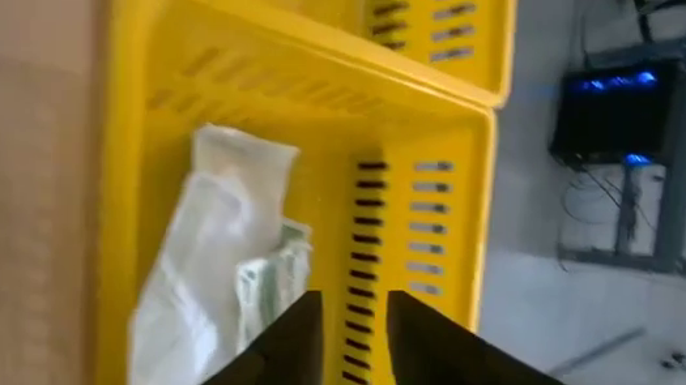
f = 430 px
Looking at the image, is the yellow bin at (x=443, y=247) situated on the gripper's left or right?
right
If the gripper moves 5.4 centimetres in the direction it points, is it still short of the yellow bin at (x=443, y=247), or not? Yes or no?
no
